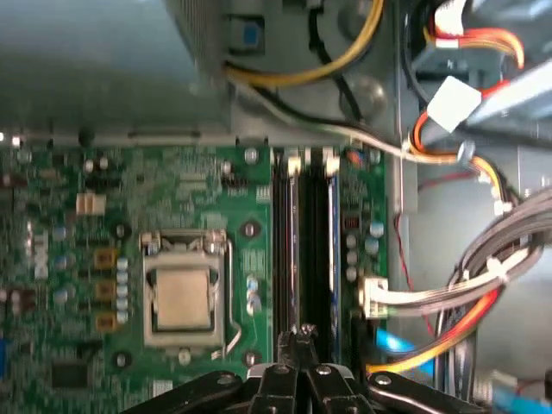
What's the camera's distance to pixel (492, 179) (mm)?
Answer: 173 millimetres.
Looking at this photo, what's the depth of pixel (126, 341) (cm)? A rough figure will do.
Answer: 20 centimetres.
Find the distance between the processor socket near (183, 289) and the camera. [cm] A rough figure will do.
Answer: 19 centimetres.
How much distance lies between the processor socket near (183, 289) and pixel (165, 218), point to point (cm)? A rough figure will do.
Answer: 4 centimetres.
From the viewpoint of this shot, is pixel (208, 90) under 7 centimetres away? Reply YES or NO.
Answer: NO.
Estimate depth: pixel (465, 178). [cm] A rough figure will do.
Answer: 22 centimetres.
